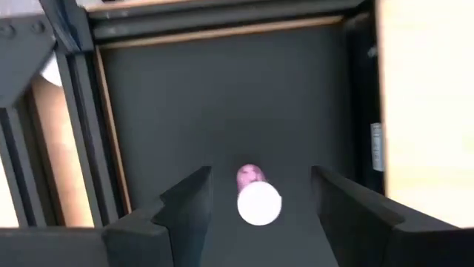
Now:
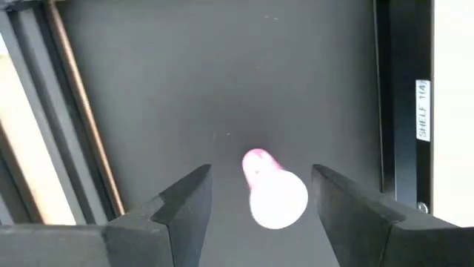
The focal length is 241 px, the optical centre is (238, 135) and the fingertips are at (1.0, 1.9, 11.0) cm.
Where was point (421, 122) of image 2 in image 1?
[375, 155]
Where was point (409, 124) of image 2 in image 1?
[368, 157]
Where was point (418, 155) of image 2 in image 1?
[375, 182]
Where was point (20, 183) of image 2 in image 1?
[51, 185]
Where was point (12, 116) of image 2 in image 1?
[53, 133]
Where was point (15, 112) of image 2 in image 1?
[58, 130]
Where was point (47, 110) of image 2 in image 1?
[84, 130]
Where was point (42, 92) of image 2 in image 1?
[82, 116]
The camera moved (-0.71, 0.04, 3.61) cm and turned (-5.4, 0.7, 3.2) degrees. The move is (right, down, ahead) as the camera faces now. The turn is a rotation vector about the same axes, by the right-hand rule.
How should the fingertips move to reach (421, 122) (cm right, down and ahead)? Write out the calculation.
In image 1: (375, 155)
Lens distortion: small
Without the rotation = (375, 155) rotated by (5.4, -0.7, -3.2) degrees = (371, 125)
Disparity in x = 371 - 421 = -50 px
Pixels from centre = 371 - 238 = 133 px
Depth = (focal length * move right - pixels from centre * move ahead) / disparity = (241 * (-0.71) - 133 * 3.61) / (-50) = (-171.11 - 480.13) / (-50) = -651.24 / (-50) = 13.0 cm
Right of the camera = (x - centre x) * depth / focal length = (421 - 238) * 13.0 / 241 = 9.9 cm
Down from the camera = (y - centre y) * depth / focal length = (122 - 135) * 13.0 / 241 = -0.7 cm
From the fingertips = (right, down, depth) - fingertips = (9.9, -0.7, 13.0) - (1.0, 1.9, 11.0) = (8.9, -2.6, 2.0) cm
Would closing now pinch that exact spot? no
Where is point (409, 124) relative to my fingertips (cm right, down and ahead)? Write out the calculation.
In image 1: (368, 157)
Lens distortion: small
Without the rotation = (368, 157) rotated by (5.4, -0.7, -3.2) degrees = (364, 127)
Disparity in x = 364 - 409 = -45 px
Pixels from centre = 364 - 238 = 126 px
Depth = (focal length * move right - pixels from centre * move ahead) / disparity = (241 * (-0.71) - 126 * 3.61) / (-45) = (-171.11 - 454.86) / (-45) = -625.97 / (-45) = 13.9 cm
Right of the camera ≈ 10.0 cm
Down from the camera ≈ -0.7 cm
From the fingertips = (right, down, depth) - fingertips = (10.0, -0.7, 13.9) - (1.0, 1.9, 11.0) = (9.0, -2.6, 2.9) cm
Would closing now pinch that exact spot? no
